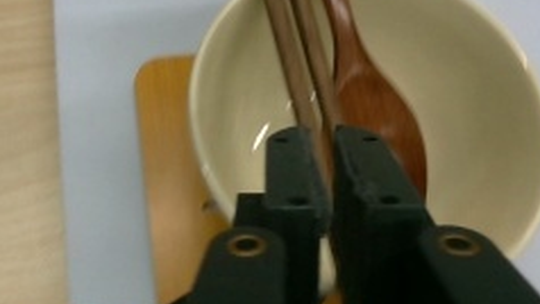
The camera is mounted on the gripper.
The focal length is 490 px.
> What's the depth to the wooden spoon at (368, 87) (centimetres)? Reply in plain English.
18.3 cm.
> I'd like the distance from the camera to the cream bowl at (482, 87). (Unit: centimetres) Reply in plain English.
The camera is 18.7 cm from the cream bowl at (482, 87).
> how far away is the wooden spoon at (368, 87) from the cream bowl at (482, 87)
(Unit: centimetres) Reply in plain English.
Around 4.5 cm, point to point.
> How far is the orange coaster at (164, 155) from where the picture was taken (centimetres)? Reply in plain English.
It's about 21.0 cm away.
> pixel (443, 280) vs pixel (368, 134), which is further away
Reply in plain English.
Pixel (368, 134) is the farther one.
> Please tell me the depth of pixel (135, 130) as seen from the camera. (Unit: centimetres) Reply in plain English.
Looks like 21.6 cm.
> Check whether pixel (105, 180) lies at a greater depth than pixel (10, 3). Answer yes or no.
No
